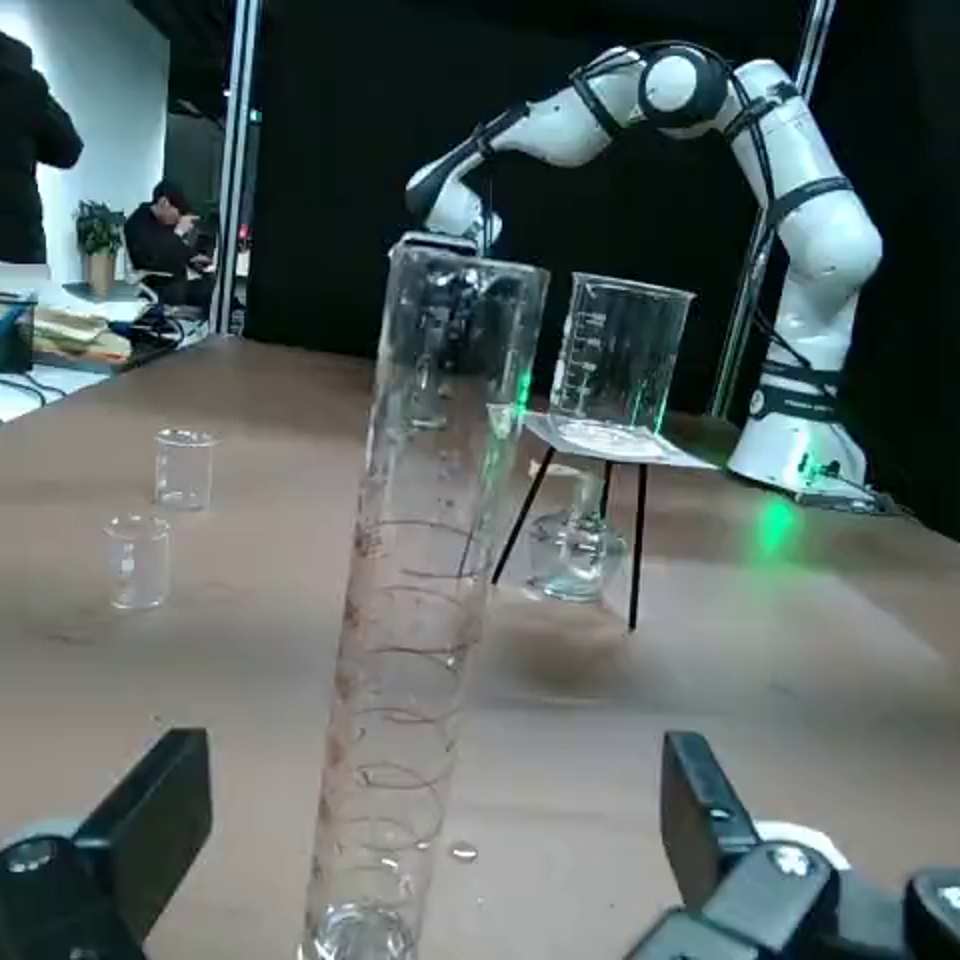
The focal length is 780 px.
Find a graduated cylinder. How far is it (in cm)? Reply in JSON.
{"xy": [409, 641], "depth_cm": 16.6}
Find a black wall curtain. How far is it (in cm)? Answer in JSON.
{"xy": [441, 121], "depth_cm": 157.4}
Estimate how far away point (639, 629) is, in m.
0.59
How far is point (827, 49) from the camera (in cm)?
155.6
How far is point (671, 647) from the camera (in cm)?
56.4
